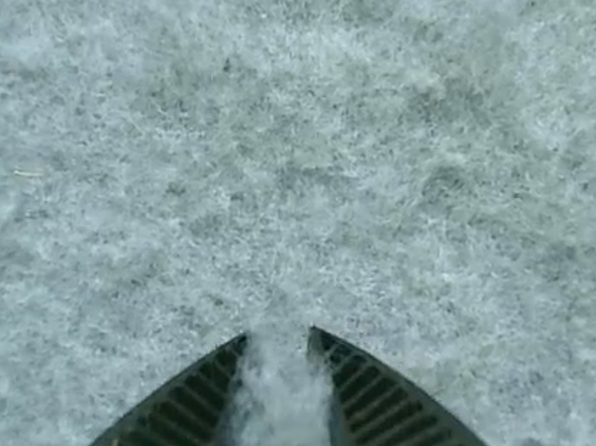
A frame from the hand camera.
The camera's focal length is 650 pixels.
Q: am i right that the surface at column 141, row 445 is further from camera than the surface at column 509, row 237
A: no
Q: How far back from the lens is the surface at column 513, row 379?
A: approximately 131mm
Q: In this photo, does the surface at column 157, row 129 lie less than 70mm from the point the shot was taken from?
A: no
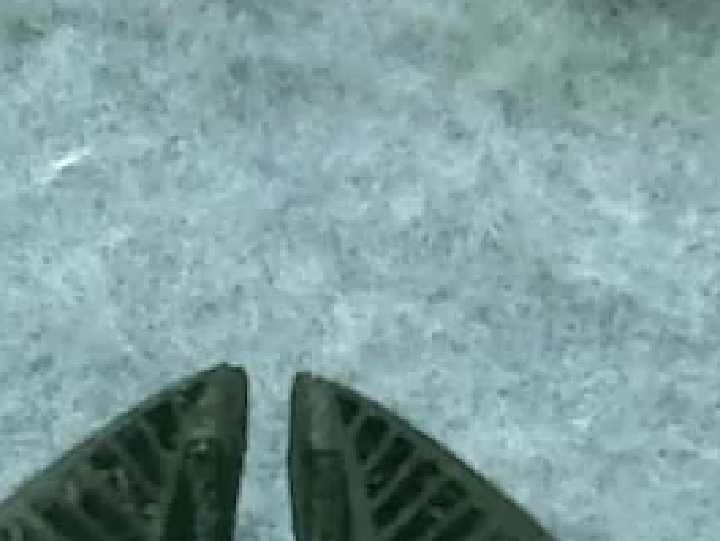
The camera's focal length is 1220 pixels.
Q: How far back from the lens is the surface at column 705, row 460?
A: approximately 136mm
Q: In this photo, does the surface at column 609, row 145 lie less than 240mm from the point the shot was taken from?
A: yes
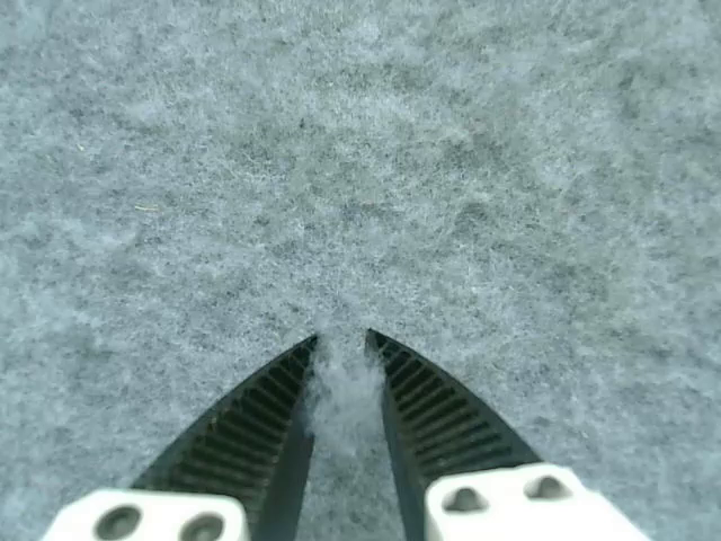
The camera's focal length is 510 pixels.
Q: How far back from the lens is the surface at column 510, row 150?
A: approximately 136mm
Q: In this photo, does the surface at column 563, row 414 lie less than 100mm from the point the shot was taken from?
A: no
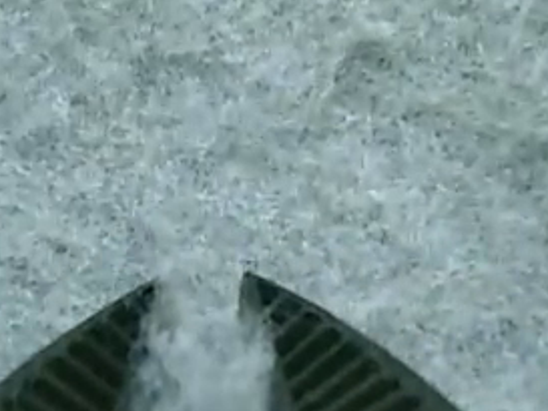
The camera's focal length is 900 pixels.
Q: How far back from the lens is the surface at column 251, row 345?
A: approximately 134mm
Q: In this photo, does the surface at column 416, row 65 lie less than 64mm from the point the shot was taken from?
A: no
